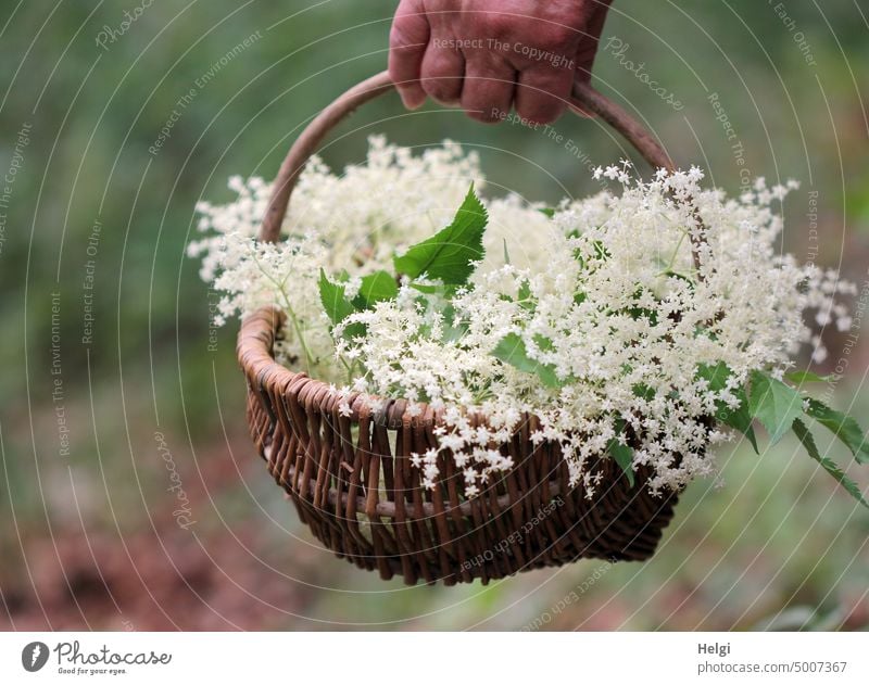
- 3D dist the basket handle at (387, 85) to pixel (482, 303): 155 millimetres
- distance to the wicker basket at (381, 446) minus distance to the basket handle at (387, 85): -92 millimetres
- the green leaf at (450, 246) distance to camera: 609 millimetres
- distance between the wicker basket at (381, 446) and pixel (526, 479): 66 millimetres
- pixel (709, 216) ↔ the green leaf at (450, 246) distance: 120 millimetres
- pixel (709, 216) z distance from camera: 582 millimetres
